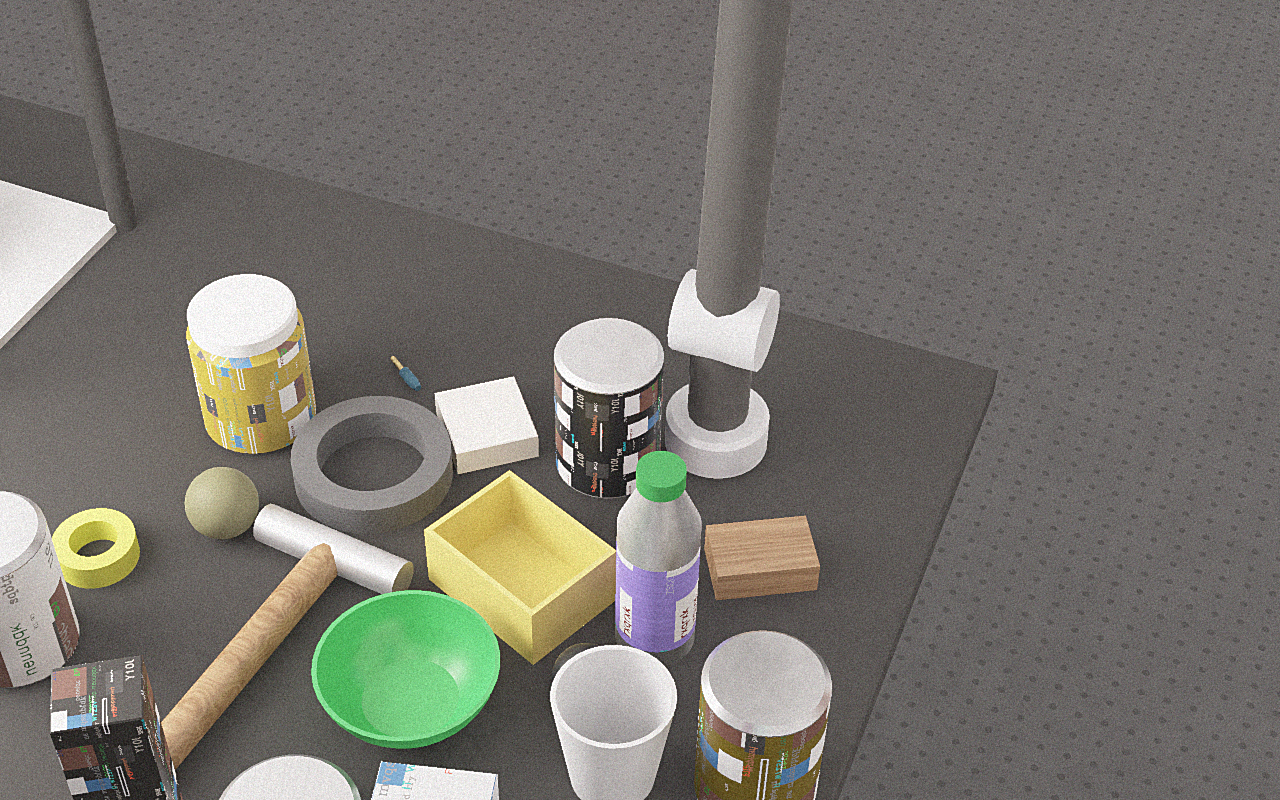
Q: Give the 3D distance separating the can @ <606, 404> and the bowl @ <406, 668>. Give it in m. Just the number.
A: 0.2
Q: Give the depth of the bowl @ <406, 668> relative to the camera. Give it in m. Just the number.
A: 1.2
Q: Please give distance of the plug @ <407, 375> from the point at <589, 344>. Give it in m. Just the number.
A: 0.2
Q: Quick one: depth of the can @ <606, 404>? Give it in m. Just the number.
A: 1.2
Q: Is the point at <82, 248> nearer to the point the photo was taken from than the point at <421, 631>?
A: no
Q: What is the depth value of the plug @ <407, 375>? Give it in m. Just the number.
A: 1.3
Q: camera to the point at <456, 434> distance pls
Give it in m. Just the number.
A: 1.3
